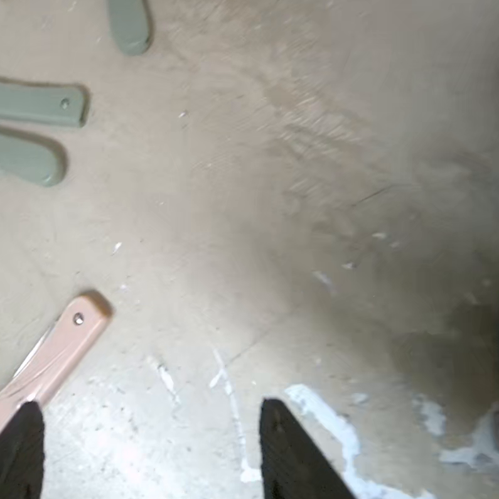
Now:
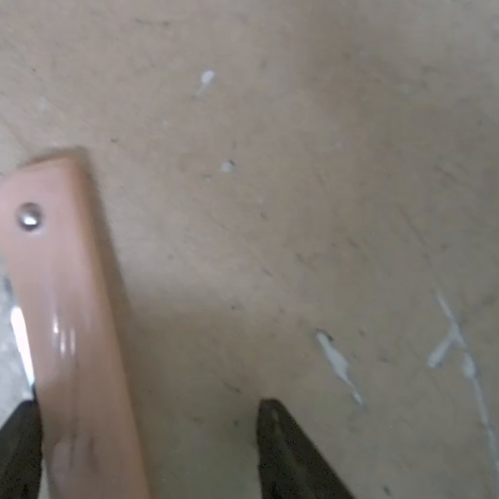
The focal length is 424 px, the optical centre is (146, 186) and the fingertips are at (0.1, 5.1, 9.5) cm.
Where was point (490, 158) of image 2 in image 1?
[239, 287]
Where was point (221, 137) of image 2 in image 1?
[122, 272]
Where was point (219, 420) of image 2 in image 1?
[115, 407]
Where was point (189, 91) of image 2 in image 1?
[110, 252]
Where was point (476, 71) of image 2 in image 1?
[232, 246]
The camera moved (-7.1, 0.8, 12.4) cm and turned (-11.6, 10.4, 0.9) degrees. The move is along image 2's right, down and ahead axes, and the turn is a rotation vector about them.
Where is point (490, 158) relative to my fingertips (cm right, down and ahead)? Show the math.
In image 1: (239, 287)
Lens distortion: small
With the camera's turn undone = (239, 287) rotated by (11.6, -10.4, -0.9) degrees = (160, 197)
Disparity in x = 160 - 490 = -330 px
Pixels from centre = 160 - 146 = 14 px
Depth = (focal length * move right - pixels from centre * move ahead) / disparity = (424 * (-7.1) - 14 * 12.4) / (-330) = (-3010.4 - 173.6) / (-330) = -3184 / (-330) = 9.6 cm
Right of the camera = (x - centre x) * depth / focal length = (490 - 146) * 9.6 / 424 = 7.8 cm
Down from the camera = (y - centre y) * depth / focal length = (158 - 186) * 9.6 / 424 = -0.6 cm
Offset = (right, down, depth) - fingertips = (7.8, -0.6, 9.6) - (0.1, 5.1, 9.5) = (7.7, -5.7, 0.1) cm
Would the fingertips close on that exact spot? no
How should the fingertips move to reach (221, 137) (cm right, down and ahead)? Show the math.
In image 1: (122, 272)
Lens distortion: small
With the camera's turn undone = (122, 272) rotated by (11.6, -10.4, -0.9) degrees = (45, 187)
Disparity in x = 45 - 221 = -176 px
Pixels from centre = 45 - 146 = -101 px
Depth = (focal length * move right - pixels from centre * move ahead) / disparity = (424 * (-7.1) - (-101) * 12.4) / (-176) = (-3010.4 - (-1252.4)) / (-176) = -1758 / (-176) = 10.0 cm
Right of the camera = (x - centre x) * depth / focal length = (221 - 146) * 10.0 / 424 = 1.8 cm
Down from the camera = (y - centre y) * depth / focal length = (137 - 186) * 10.0 / 424 = -1.2 cm
Offset = (right, down, depth) - fingertips = (1.8, -1.2, 10.0) - (0.1, 5.1, 9.5) = (1.7, -6.3, 0.5) cm
Would the fingertips close on that exact spot? no
